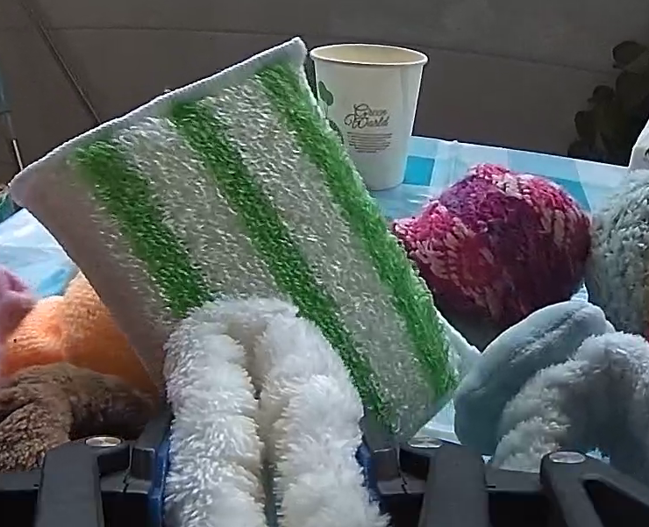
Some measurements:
In the depth comparison of the point at (289, 472) and the point at (131, 177), the closer one is the point at (289, 472).
In the depth comparison of the point at (467, 526) and the point at (224, 24), the closer one is the point at (467, 526).
In the depth comparison of the point at (288, 523) and the point at (610, 110), the closer one is the point at (288, 523).
The camera is separated from the point at (60, 24) by 105 centimetres.
The distance of the point at (288, 523) from the point at (60, 24) is about 117 centimetres.
The distance of the point at (131, 177) from the point at (289, 472) is about 7 centimetres.
